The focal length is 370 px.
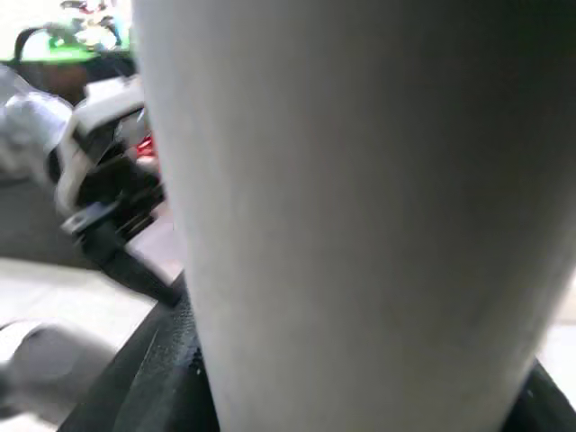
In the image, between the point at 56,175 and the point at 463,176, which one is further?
the point at 56,175

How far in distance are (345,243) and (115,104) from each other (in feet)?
0.642

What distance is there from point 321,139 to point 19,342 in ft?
1.285

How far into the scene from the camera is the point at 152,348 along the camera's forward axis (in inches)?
2.63

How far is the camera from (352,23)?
0.132 feet

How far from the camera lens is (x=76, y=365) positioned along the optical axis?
325 millimetres

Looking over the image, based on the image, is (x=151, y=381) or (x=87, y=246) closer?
(x=151, y=381)

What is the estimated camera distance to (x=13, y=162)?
0.268m

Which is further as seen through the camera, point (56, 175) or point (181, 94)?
point (56, 175)

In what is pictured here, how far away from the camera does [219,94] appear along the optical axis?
4.6 centimetres

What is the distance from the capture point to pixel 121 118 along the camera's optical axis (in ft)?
0.675

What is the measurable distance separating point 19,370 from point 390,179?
38.6 cm

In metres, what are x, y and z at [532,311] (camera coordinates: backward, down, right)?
(-0.056, 0.015, 0.037)

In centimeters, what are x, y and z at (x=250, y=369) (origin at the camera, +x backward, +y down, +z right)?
(-6.0, 2.6, -0.7)

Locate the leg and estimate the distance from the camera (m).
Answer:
[342,208], 0.048 m

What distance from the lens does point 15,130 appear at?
26.2cm

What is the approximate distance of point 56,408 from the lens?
30.6 cm
